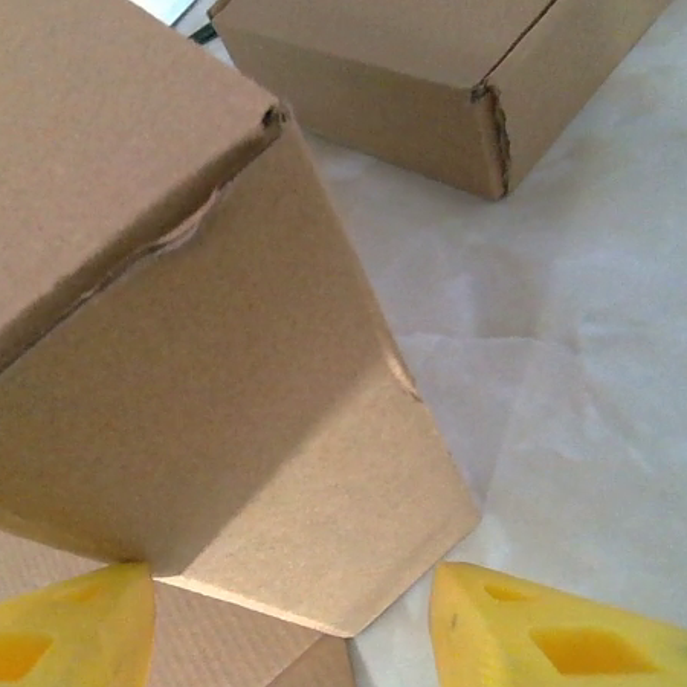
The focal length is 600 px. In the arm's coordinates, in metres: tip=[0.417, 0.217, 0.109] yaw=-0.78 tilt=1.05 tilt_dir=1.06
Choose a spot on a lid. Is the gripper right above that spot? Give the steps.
Lid: pixel (29, 135)
Where the gripper would land: (430, 649)
Offset right in the picture ≈ -0.008 m
Offset up in the picture ≈ 0.043 m
Picture right, in the arm's axes = (cos(yaw), sin(yaw)) = (cos(-0.78), sin(-0.78)) = (0.711, -0.703)
Picture up, in the arm's axes = (-sin(yaw), cos(yaw)) = (0.703, 0.711)
Move = offset right × picture right + offset up × picture up = -0.008 × (0.711, -0.703) + 0.043 × (0.703, 0.711) = (0.025, 0.036) m
Goal = tip + move = (0.417, 0.217) + (0.025, 0.036) = (0.442, 0.253) m
Distance to move = √(0.025² + 0.036²) = 0.044 m
Lined up (within 0.02 m)? 0.044 ≥ 0.02, so no
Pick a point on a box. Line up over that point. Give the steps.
Box: pixel (138, 361)
Where the gripper would land: (430, 649)
Offset right in the picture ≈ 0.003 m
Offset up in the picture ≈ 0.017 m
Picture right, in the arm's axes = (cos(yaw), sin(yaw)) = (cos(-0.78), sin(-0.78)) = (0.711, -0.703)
Picture up, in the arm's axes = (-sin(yaw), cos(yaw)) = (0.703, 0.711)
Move = offset right × picture right + offset up × picture up = 0.003 × (0.711, -0.703) + 0.017 × (0.703, 0.711) = (0.014, 0.010) m
Goal = tip + move = (0.417, 0.217) + (0.014, 0.010) = (0.431, 0.227) m
Distance to move = √(0.014² + 0.010²) = 0.017 m
Lined up before the move (within 0.02 m)? 0.017 < 0.02, so yes
